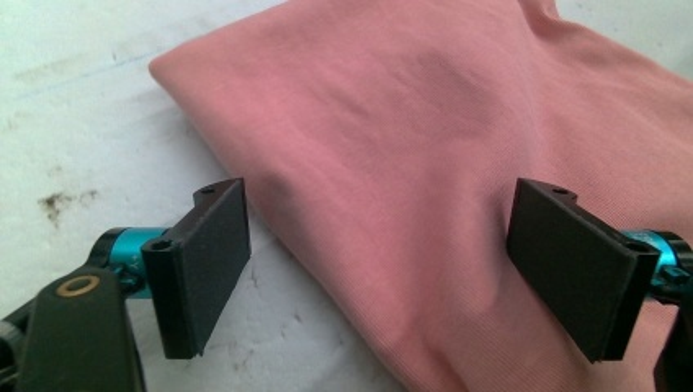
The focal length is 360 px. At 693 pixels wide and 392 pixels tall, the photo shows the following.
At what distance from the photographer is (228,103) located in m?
0.093

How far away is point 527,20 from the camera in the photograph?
0.507ft

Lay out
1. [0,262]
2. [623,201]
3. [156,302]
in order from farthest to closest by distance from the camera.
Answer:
[623,201]
[0,262]
[156,302]

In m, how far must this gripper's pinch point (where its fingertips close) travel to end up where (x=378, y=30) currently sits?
0.063

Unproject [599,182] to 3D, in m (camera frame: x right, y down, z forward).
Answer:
(0.082, -0.004, 0.115)

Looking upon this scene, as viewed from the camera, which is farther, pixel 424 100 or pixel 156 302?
pixel 424 100

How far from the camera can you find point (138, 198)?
104 millimetres

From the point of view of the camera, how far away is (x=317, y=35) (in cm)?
11.0

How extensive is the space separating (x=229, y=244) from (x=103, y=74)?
8.9 centimetres

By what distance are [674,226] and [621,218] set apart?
18mm

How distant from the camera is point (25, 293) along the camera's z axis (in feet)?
0.286

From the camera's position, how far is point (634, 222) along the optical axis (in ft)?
0.354

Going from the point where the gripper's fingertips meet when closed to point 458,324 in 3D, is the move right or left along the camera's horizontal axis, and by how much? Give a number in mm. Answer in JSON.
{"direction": "right", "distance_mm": 17}

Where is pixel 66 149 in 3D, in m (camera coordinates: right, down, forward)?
(-0.085, -0.014, 0.106)

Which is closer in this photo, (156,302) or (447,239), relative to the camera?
(156,302)

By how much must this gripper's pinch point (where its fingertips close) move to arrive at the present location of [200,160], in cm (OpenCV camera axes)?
(-5.7, -1.9, 0.1)

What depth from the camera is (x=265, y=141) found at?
0.092 m

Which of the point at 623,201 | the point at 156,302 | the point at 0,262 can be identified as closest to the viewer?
the point at 156,302

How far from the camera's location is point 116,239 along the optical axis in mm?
71

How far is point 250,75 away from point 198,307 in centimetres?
6.3

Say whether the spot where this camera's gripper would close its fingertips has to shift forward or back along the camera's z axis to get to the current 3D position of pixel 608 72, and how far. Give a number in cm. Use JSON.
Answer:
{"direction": "forward", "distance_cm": 3.6}

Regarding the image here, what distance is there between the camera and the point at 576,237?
0.244ft

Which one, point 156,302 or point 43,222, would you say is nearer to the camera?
point 156,302

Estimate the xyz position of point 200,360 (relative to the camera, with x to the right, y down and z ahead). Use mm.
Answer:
(-37, 42, 89)

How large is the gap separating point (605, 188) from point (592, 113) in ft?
0.120

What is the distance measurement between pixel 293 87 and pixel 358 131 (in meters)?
0.023

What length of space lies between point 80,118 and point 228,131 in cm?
5.8
